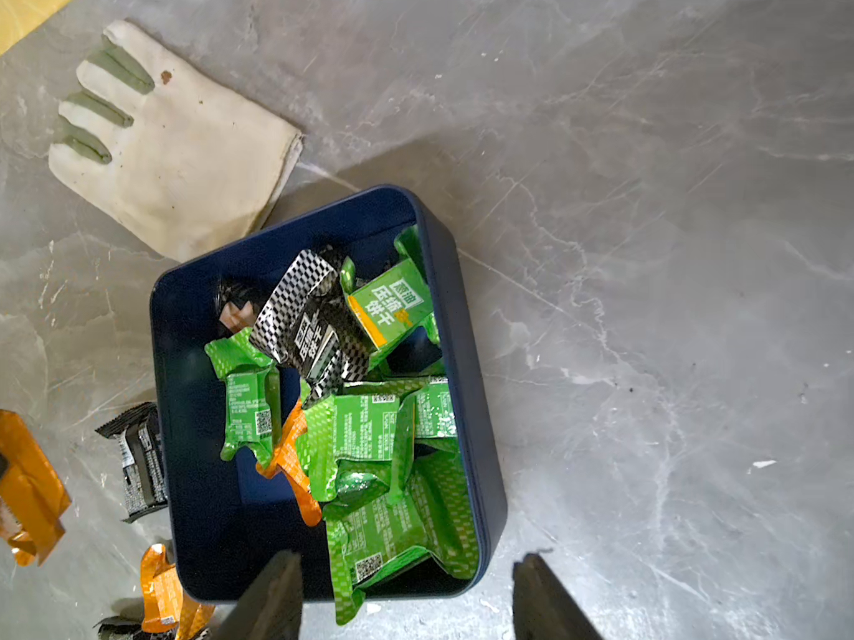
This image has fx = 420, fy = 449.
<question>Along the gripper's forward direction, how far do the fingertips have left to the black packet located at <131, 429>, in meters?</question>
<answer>Approximately 0.197 m.</answer>
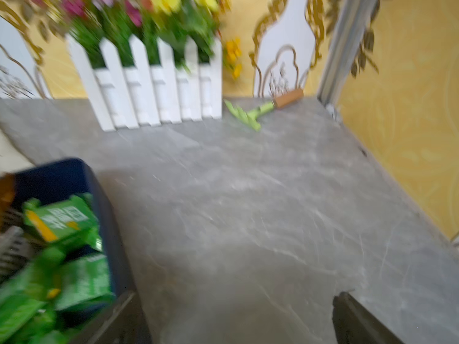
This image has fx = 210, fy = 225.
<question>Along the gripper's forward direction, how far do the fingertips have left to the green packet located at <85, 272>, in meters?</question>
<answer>Approximately 0.056 m.</answer>
